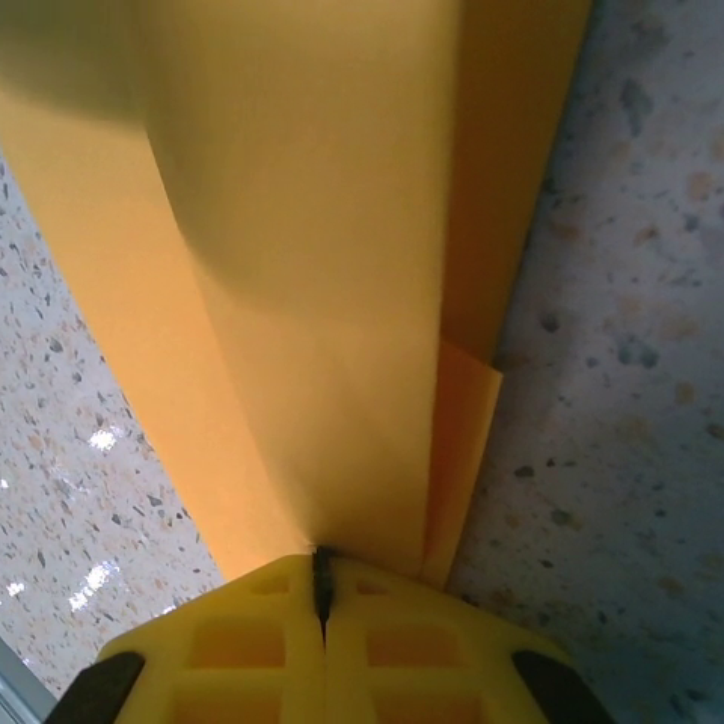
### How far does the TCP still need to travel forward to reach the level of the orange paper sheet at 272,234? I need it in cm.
About 0.7 centimeters, forward only.

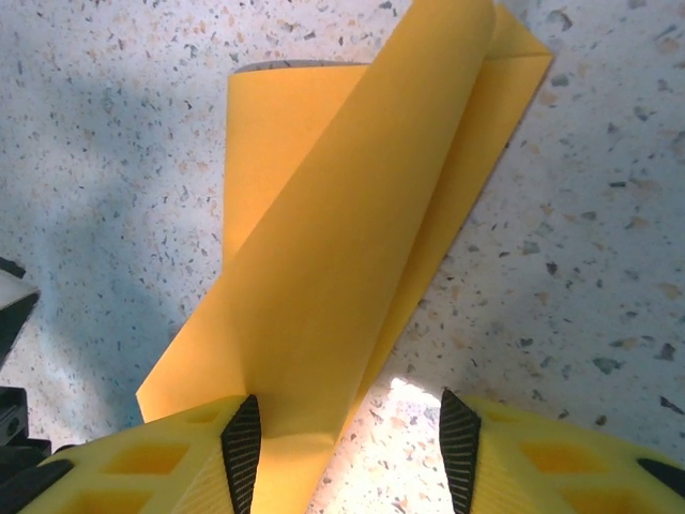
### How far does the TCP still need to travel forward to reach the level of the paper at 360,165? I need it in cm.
About 1.8 centimeters, forward only.

